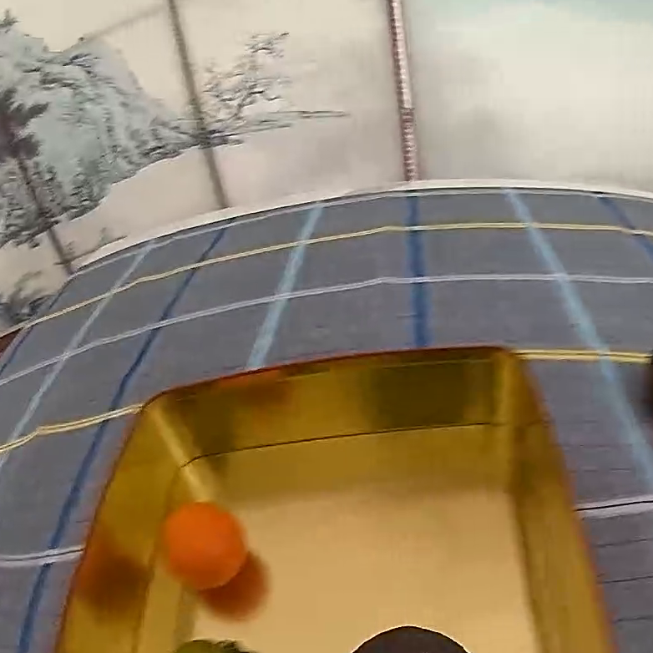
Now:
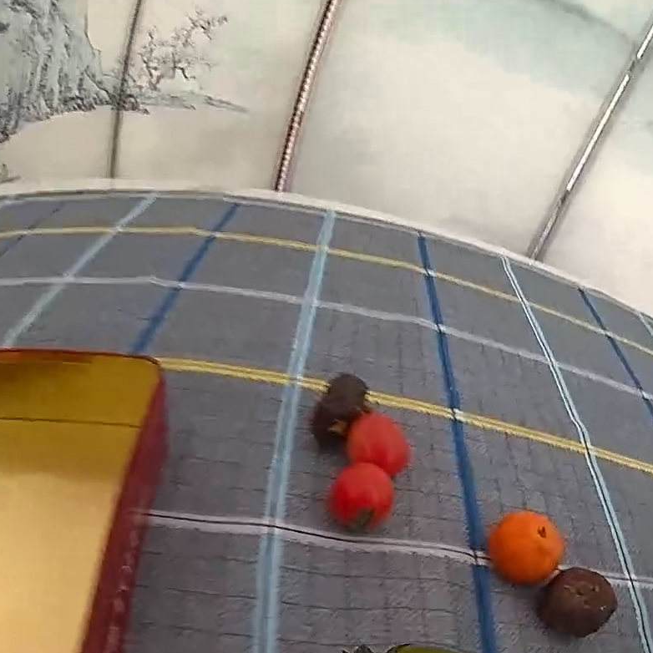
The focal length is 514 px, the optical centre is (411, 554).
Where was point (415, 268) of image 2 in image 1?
[621, 229]
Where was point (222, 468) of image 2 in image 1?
[584, 452]
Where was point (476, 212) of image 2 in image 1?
[611, 165]
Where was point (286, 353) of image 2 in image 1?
[572, 330]
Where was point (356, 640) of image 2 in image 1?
out of view
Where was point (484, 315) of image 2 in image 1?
out of view
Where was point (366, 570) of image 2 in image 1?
out of view
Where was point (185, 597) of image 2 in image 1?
[611, 589]
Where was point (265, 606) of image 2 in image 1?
out of view
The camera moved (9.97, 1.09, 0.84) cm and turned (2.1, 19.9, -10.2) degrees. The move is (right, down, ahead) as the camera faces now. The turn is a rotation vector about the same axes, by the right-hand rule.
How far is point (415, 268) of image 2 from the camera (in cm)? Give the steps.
Same point in image 1: (621, 229)
Lens distortion: too large to triangulate
Estimated depth ≈ 43.9 cm
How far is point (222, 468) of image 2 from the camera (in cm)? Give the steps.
Same point in image 1: (584, 452)
Lens distortion: too large to triangulate
Estimated depth ≈ 24.2 cm
